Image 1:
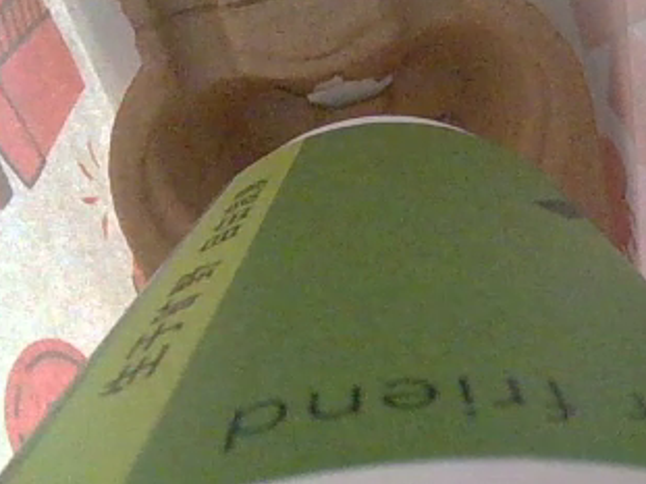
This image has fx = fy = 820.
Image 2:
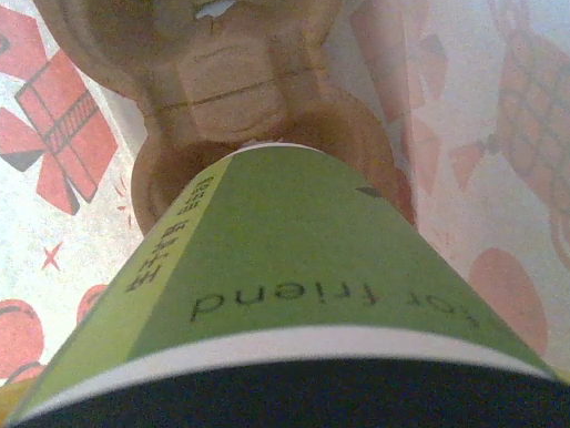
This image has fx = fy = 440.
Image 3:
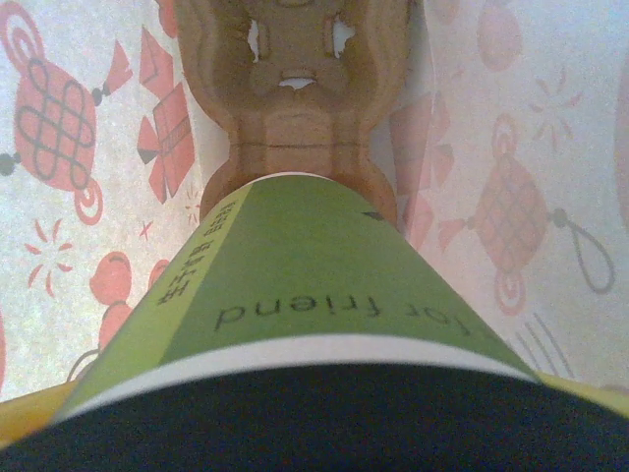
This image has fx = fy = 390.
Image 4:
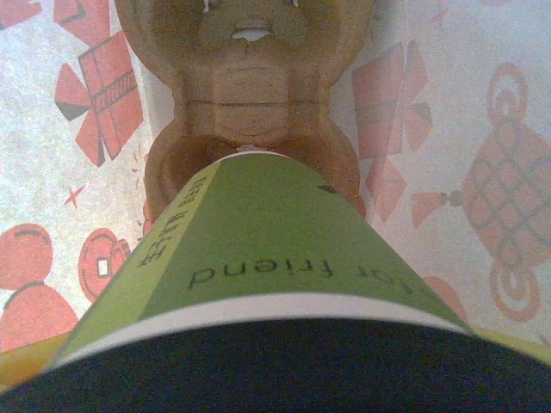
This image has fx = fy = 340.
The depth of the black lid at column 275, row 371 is 4 cm.
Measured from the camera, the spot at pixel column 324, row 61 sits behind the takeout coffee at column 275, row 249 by 10 cm.
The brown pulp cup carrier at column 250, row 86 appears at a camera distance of 16 cm.
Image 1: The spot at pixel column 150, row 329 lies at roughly 7 cm from the camera.
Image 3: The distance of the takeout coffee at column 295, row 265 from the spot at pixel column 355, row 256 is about 1 cm.
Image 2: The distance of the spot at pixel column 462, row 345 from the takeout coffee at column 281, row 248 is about 3 cm.
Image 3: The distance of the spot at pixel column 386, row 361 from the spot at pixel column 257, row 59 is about 17 cm.
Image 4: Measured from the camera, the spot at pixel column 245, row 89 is 16 cm away.
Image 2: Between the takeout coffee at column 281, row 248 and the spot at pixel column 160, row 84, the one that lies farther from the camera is the spot at pixel column 160, row 84.
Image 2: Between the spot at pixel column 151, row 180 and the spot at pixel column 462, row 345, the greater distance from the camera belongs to the spot at pixel column 151, row 180.
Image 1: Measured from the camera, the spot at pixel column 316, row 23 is 17 cm away.
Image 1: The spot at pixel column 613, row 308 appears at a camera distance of 7 cm.
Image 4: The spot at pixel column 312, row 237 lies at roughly 6 cm from the camera.
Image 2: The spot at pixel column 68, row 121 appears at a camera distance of 21 cm.
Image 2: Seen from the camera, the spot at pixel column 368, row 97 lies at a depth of 20 cm.
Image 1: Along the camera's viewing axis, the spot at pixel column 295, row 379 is 6 cm out.
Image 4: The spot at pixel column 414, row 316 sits 5 cm from the camera.
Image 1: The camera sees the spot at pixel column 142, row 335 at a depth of 7 cm.
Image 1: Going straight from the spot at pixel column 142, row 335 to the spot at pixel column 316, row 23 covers 11 cm.
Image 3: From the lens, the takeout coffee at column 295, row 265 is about 6 cm away.
